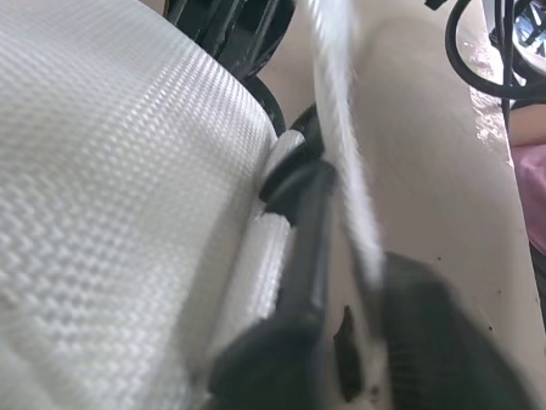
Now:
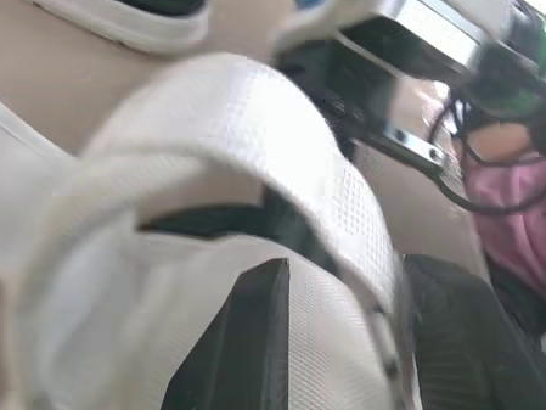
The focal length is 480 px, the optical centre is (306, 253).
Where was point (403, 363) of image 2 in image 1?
on the gripper
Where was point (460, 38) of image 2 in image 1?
out of view
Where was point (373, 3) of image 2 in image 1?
out of view
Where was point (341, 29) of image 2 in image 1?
out of view
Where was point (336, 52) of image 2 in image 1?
out of view
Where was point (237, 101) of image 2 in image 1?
out of view
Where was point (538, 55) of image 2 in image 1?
out of view
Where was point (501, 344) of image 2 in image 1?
on the gripper
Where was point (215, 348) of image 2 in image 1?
on the gripper
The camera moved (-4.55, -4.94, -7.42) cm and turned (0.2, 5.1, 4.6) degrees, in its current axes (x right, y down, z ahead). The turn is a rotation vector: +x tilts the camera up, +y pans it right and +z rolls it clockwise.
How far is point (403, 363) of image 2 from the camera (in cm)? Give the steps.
Same point in image 1: it moves with the camera, so can't triangulate
Depth ≈ 8.8 cm
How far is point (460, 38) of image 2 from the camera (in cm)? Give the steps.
Same point in image 1: out of view, so can't triangulate
Depth ≈ 15.3 cm
